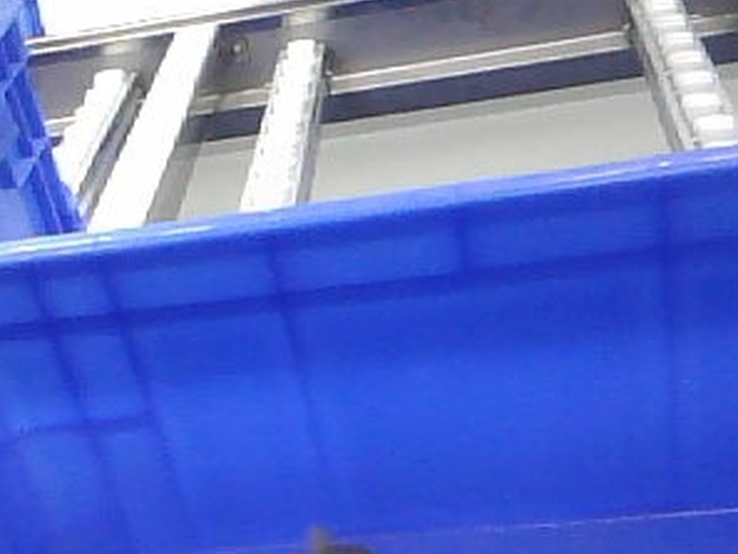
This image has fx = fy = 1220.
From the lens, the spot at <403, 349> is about 0.469 m away.
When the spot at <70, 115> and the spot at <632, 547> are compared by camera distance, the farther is the spot at <70, 115>.
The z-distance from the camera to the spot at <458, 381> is 0.476 m.
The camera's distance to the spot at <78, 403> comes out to 0.487 m.
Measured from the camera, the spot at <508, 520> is 0.513 m away.
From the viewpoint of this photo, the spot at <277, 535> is 0.522 m away.
